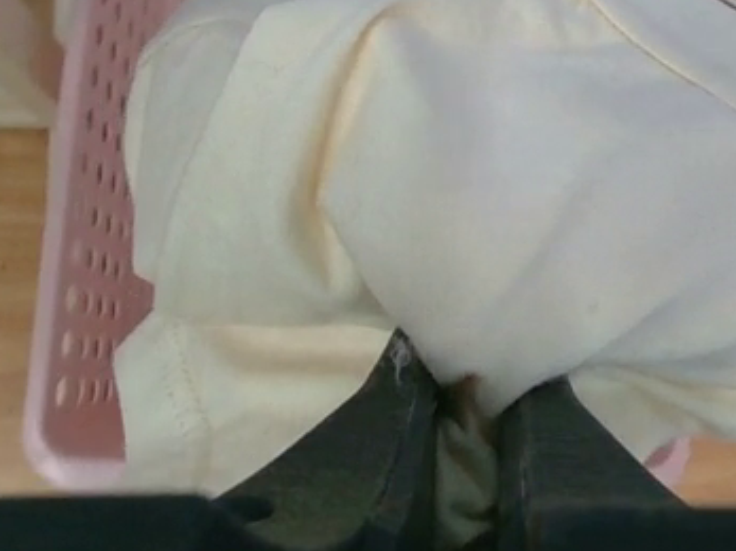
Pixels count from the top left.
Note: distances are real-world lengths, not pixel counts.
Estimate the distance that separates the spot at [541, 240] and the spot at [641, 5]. About 3.6 cm.
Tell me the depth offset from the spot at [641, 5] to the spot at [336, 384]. About 2.2 cm.
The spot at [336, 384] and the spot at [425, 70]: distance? About 4.9 cm.
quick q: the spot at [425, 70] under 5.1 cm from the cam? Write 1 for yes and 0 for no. 0
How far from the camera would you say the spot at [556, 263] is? About 11.4 cm.
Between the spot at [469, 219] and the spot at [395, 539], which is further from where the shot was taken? The spot at [469, 219].
